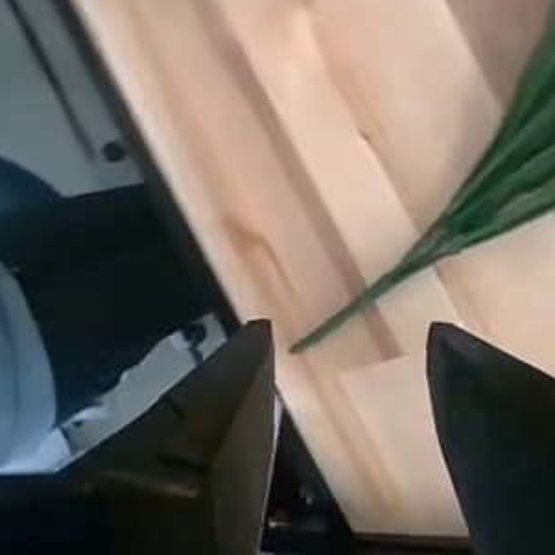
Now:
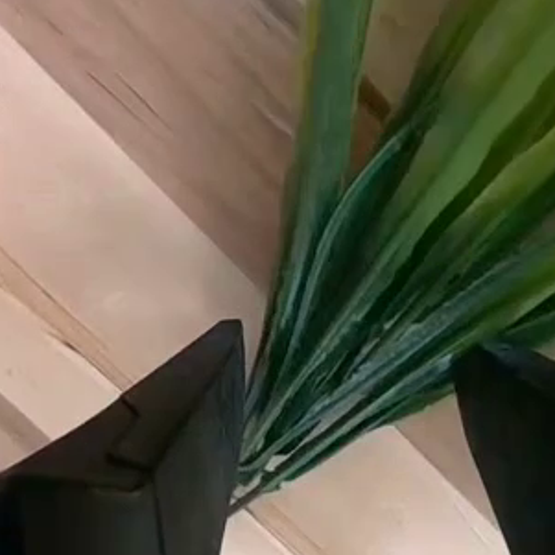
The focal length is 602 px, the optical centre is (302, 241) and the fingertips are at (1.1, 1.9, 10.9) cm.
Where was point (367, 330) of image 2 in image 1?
out of view
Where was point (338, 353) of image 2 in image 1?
[531, 144]
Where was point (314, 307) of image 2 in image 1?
[527, 113]
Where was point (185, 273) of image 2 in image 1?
[455, 94]
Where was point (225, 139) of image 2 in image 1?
[511, 4]
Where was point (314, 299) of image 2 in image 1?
[528, 108]
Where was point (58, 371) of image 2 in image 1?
[349, 154]
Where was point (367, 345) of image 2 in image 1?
out of view
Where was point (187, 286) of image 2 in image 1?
[453, 103]
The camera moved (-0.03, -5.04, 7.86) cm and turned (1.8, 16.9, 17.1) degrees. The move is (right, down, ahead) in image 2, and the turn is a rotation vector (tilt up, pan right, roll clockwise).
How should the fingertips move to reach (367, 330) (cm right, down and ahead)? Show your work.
Same point in image 1: out of view, so can't triangulate
Estimated depth ≈ 10.0 cm
Right of the camera = (x − centre x) × depth / focal length = (367 − 302) × 10.0 / 602 = 1.1 cm
Down from the camera = (y − centre y) × depth / focal length = (330 − 241) × 10.0 / 602 = 1.5 cm
Offset = (right, down, depth) − fingertips = (1.1, 1.5, 10.0) − (1.1, 1.9, 10.9) = (0.0, -0.4, -0.9) cm
If I closed now, would that point be between the fingertips? yes
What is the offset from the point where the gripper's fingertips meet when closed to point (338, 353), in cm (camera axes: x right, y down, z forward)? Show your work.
Same point in image 1: (531, 144)
Lens distortion: small
With the camera's turn undone = (531, 144) rotated by (-1.8, -16.9, -17.1) degrees = (312, 134)
Shift in y = 134 − 353 = -219 px
Pixels from centre = 134 − 241 = -107 px
Depth = (focal length × move down − pixels from centre × move ahead) / shift = (602 × (-5.04) − (-107) × 7.86) / (-219) = (-3034.08 − (-841.02)) / (-219) = -2193.06 / (-219) = 10.0 cm
Right of the camera = (x − centre x) × depth / focal length = (338 − 302) × 10.0 / 602 = 0.6 cm
Down from the camera = (y − centre y) × depth / focal length = (353 − 241) × 10.0 / 602 = 1.9 cm
Offset = (right, down, depth) − fingertips = (0.6, 1.9, 10.0) − (1.1, 1.9, 10.9) = (-0.5, 0.0, -0.9) cm
If I closed now, would that point be between the fingertips? yes
